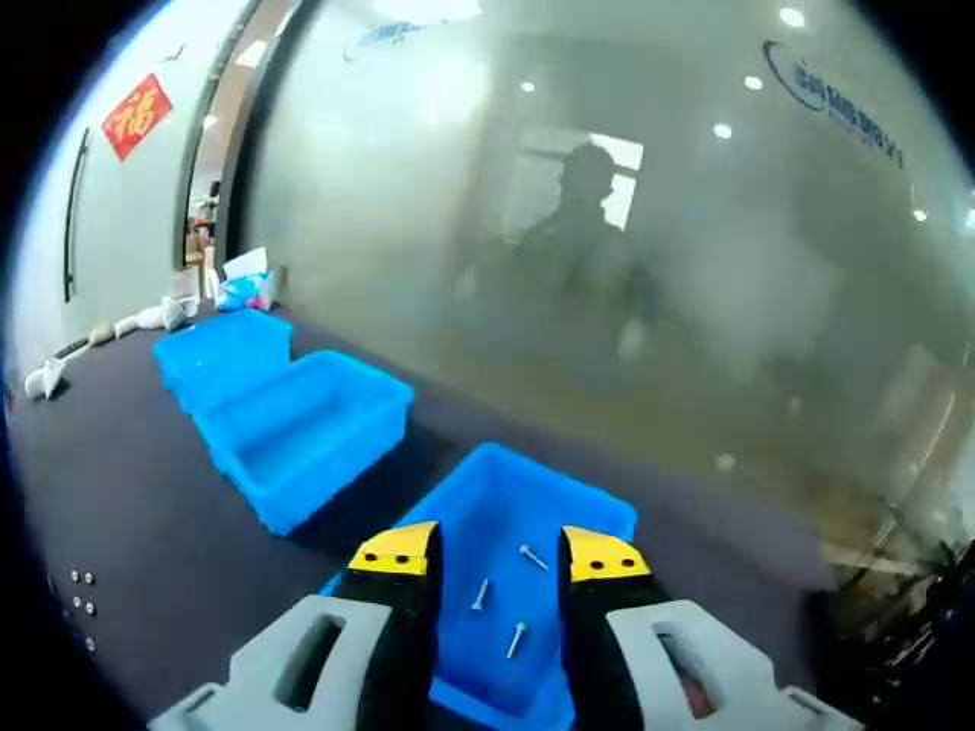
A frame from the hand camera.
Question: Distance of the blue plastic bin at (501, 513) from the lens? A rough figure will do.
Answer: 9 in

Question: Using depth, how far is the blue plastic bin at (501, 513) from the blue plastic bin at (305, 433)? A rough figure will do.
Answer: 7 in

